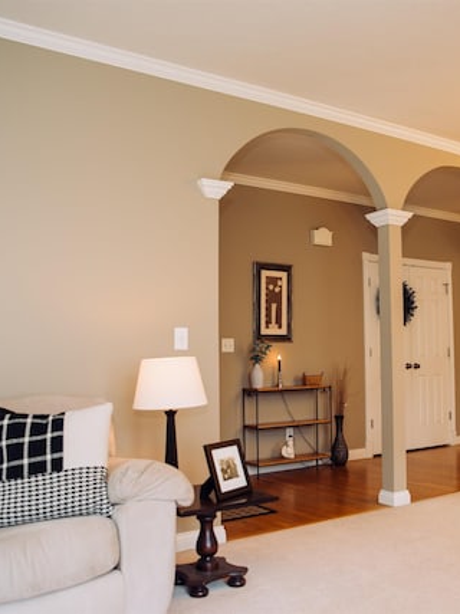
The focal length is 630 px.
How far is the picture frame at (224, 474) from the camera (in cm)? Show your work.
Edges: (227, 440), (227, 501)
Real size ≈ 29.8 cm
Size in the image = 501 − 440 = 61 px
Depth = focal length × real size / size in the image = 630 × 29.8 / 61 = 307.8 cm
